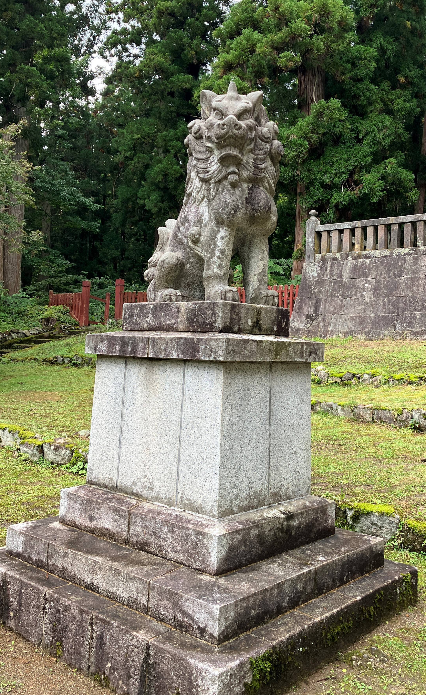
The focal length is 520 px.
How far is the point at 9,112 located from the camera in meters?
18.7

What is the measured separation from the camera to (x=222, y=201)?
2.78 metres

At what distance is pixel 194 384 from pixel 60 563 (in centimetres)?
111

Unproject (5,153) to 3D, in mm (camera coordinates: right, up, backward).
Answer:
(-4051, 3804, -10160)

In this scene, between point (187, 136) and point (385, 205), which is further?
point (385, 205)

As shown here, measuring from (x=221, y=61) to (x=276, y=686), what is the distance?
52.1 feet

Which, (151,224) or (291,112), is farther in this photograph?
(151,224)

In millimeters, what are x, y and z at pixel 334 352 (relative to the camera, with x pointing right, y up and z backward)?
(2217, -95, -9467)

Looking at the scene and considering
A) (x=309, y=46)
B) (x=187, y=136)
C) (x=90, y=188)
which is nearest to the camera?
(x=187, y=136)

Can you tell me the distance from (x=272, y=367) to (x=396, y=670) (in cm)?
138

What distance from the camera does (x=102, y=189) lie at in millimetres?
25488

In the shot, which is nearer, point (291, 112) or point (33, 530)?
point (33, 530)

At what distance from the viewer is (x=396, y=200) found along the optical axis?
14994 mm

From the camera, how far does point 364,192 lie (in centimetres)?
1384

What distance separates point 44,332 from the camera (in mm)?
16286

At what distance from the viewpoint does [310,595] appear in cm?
232

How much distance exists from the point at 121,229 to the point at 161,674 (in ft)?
82.9

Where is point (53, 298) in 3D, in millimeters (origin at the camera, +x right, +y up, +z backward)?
(-5783, 1801, -18865)

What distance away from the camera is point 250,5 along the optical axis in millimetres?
14778

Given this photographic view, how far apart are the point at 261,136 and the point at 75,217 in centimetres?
2171

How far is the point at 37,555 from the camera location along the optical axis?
104 inches

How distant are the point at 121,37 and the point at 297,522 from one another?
22018mm

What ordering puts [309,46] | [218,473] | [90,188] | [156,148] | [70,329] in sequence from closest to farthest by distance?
1. [218,473]
2. [309,46]
3. [70,329]
4. [156,148]
5. [90,188]
